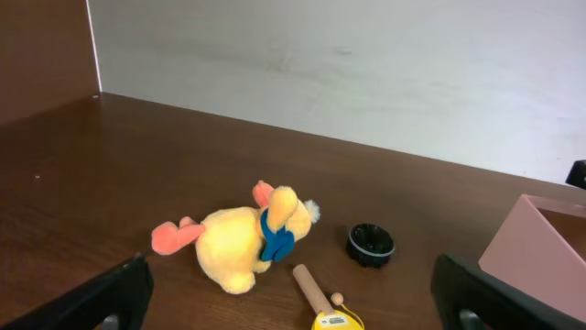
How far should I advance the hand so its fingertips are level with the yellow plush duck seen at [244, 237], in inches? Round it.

Something like 5 inches.

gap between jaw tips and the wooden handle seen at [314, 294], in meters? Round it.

Looks like 0.20 meters.

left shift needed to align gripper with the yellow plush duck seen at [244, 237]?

Yes.

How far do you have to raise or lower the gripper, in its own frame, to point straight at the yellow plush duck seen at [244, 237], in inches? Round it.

Shift 4 inches down.

